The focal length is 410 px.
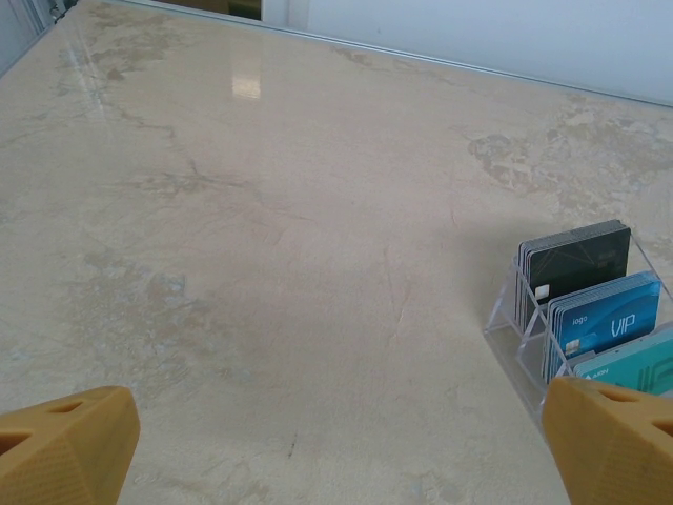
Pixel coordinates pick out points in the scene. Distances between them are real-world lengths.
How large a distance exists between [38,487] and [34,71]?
0.453 m

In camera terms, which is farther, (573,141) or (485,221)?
(573,141)

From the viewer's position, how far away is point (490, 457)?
0.245 m

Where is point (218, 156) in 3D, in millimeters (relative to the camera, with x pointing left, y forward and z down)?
(100, 358, -82)

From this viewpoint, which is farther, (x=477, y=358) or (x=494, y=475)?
(x=477, y=358)

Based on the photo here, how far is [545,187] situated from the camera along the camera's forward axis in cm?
39.4

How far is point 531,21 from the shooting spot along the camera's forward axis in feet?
1.782

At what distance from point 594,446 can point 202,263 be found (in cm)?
26.1

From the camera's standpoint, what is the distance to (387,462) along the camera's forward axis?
0.775 feet

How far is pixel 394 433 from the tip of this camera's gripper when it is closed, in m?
0.174

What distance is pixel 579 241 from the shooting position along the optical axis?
25.6 centimetres

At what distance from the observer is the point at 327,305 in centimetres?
28.9

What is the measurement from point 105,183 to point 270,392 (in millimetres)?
213

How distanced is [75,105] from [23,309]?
20.7cm

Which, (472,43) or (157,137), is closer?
(157,137)

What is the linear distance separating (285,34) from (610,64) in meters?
0.459

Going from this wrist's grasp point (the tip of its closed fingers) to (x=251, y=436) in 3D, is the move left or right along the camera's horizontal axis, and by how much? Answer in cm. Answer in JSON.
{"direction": "left", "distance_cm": 4.7}

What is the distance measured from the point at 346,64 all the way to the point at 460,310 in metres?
0.319

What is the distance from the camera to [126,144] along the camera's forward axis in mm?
351

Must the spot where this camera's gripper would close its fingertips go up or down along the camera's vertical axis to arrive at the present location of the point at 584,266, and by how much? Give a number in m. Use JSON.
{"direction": "up", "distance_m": 0.023}

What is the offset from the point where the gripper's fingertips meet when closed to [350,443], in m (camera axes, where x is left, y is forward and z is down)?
(-0.010, 0.145, 0.079)

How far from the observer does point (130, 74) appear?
0.408 m

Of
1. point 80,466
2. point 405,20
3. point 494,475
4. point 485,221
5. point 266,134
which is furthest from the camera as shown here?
point 405,20

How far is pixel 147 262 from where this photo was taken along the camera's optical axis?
288 mm

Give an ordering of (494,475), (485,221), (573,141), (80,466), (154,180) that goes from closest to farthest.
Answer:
(80,466) → (494,475) → (154,180) → (485,221) → (573,141)

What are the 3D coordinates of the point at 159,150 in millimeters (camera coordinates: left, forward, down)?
(149, 352, -85)

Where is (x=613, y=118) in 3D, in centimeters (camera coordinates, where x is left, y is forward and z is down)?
(-33.7, 48.6, -15.7)
